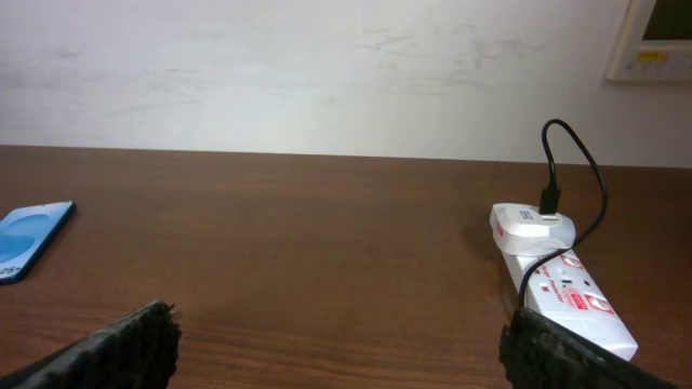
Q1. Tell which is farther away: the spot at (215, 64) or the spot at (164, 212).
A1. The spot at (215, 64) is further away.

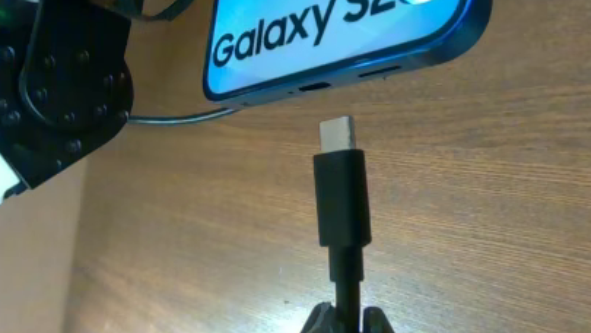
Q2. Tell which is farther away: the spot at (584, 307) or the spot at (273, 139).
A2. The spot at (273, 139) is further away.

